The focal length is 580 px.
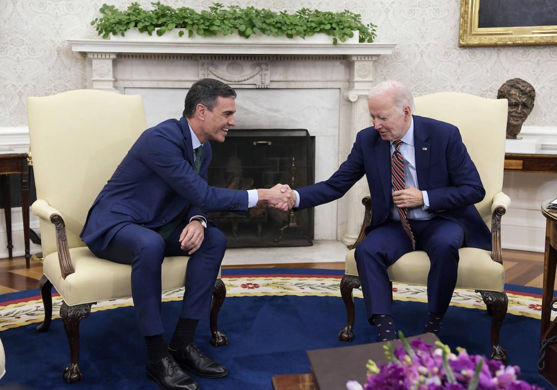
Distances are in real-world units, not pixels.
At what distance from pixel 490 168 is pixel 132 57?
107 inches

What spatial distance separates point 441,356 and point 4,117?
400 cm

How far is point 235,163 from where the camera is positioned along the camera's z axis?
4.55 metres

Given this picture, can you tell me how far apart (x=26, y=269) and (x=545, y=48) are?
418 cm

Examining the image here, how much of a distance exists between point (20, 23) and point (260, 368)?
3.22 m

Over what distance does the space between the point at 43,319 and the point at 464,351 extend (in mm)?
2514

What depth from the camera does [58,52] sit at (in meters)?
4.35

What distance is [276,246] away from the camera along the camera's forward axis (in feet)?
15.2

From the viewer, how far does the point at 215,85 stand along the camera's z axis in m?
2.52

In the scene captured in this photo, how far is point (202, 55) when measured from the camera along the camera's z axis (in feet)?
14.3

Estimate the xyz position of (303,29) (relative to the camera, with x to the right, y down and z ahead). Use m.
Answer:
(0.18, -1.20, 4.23)

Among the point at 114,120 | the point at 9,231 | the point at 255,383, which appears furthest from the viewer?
the point at 9,231

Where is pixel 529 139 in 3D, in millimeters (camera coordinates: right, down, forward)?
(1955, -435, 4531)

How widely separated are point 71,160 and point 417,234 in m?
1.63

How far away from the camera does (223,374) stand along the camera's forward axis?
7.86 ft

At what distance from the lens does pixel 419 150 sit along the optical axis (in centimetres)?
266

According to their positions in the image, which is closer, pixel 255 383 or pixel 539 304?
pixel 255 383

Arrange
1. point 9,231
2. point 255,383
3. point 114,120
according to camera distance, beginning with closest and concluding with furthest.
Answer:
1. point 255,383
2. point 114,120
3. point 9,231

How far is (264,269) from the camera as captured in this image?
156 inches

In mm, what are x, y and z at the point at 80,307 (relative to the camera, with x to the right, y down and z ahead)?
(-783, 445, 2311)

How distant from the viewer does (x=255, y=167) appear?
4.52 meters

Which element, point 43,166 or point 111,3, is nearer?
point 43,166

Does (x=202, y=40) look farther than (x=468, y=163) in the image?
Yes
